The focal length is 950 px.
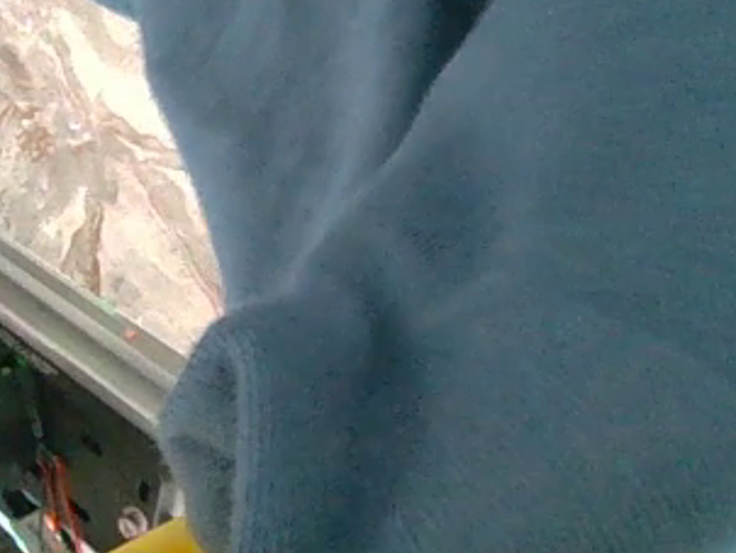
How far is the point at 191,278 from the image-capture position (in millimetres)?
374

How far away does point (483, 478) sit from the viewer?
78 mm

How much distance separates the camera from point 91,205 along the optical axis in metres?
0.40

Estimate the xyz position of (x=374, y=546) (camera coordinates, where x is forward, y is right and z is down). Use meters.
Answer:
(0.071, 0.000, 0.019)

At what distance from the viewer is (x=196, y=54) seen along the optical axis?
23.4 centimetres

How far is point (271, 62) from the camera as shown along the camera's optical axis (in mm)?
226

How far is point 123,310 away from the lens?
40.1 cm

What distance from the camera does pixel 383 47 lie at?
207 millimetres

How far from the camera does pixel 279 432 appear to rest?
0.07m

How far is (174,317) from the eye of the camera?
0.39 meters

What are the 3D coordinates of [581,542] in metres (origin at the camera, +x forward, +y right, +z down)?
(0.076, 0.016, 0.020)
